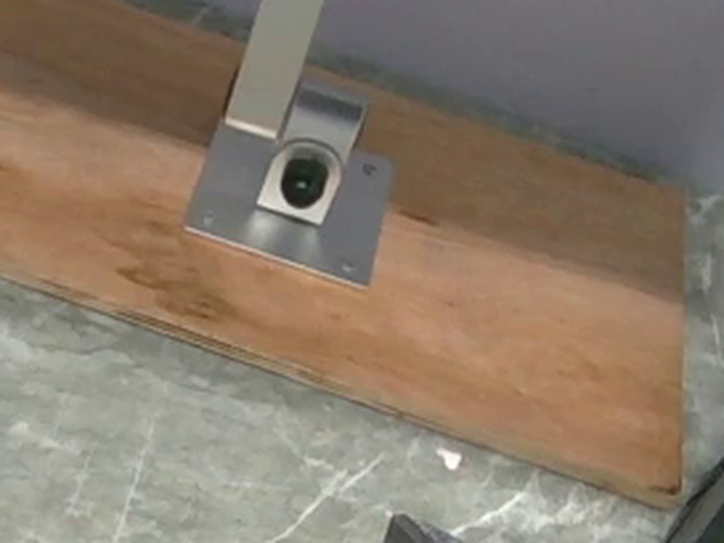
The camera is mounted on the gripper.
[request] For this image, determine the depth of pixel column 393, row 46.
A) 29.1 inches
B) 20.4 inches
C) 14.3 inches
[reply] A)
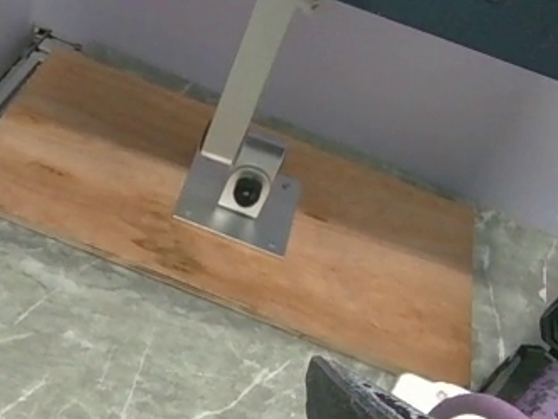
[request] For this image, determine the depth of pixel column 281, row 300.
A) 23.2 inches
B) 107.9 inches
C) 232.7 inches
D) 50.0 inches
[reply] A)
